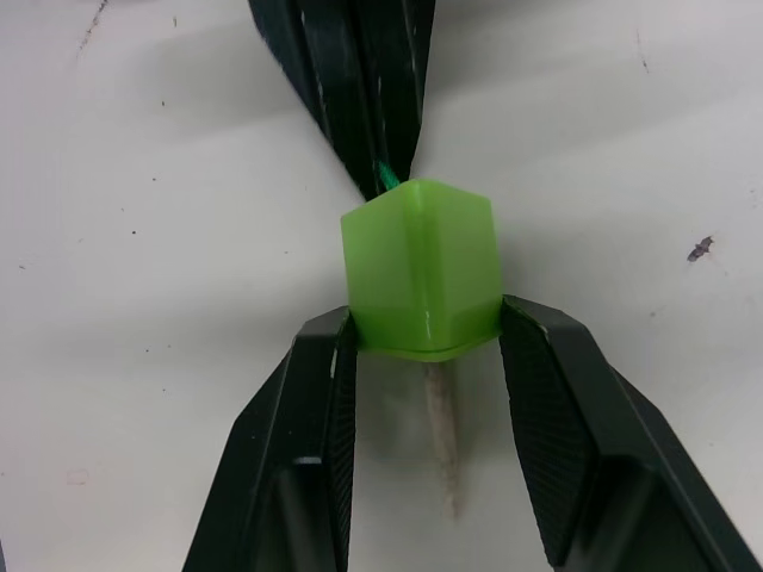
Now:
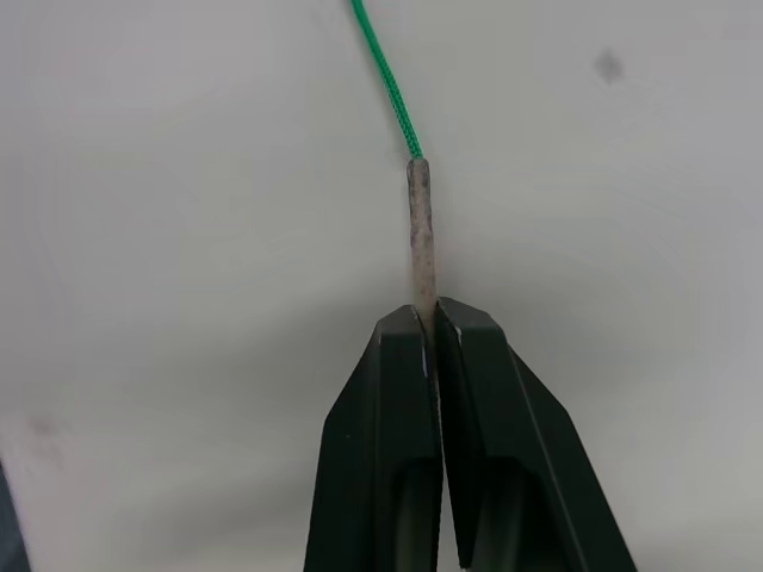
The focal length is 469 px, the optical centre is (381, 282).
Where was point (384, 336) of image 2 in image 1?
on the gripper
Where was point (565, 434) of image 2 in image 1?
on the gripper
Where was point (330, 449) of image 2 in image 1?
on the gripper
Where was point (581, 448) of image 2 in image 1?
on the gripper
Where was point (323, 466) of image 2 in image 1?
on the gripper
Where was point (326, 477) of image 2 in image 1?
on the gripper
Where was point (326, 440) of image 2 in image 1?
on the gripper
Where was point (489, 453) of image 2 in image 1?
on the gripper
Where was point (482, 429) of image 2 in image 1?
on the gripper
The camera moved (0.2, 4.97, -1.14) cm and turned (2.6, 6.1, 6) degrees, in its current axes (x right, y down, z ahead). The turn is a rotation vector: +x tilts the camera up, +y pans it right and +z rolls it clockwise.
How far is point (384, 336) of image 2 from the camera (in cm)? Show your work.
In image 1: it moves with the camera, so can't triangulate
Estimated depth ≈ 7.4 cm
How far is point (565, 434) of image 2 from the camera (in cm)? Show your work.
In image 1: it moves with the camera, so can't triangulate
Estimated depth ≈ 6.3 cm
